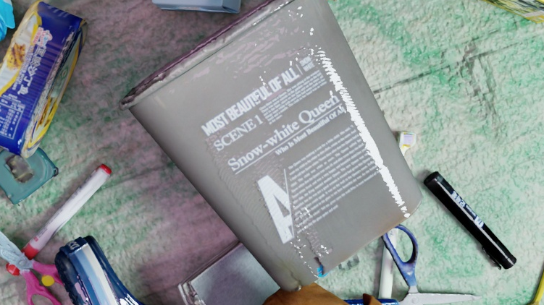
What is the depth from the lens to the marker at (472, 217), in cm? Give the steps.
Edges: (427, 174), (511, 266)
True size across the line of sight ≈ 13.2 cm
Apparent size = sqrt((511 - 427)^2 + (266 - 174)^2) = 125 px
Focal length ≈ 660 px
Depth = focal length * true size / apparent size = 660 * 13.2 / 125 = 69.7 cm
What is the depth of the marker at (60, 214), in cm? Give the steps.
Edges: (108, 166), (9, 273)
True size across the line of sight ≈ 14.9 cm
Apparent size = sqrt((108 - 9)^2 + (273 - 166)^2) = 146 px
Depth = focal length * true size / apparent size = 660 * 14.9 / 146 = 67.4 cm
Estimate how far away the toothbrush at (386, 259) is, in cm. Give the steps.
Edges: (407, 131), (385, 298)
True size across the line of sight ≈ 17.8 cm
Apparent size = sqrt((407 - 385)^2 + (298 - 131)^2) = 168 px
Depth = focal length * true size / apparent size = 660 * 17.8 / 168 = 69.9 cm
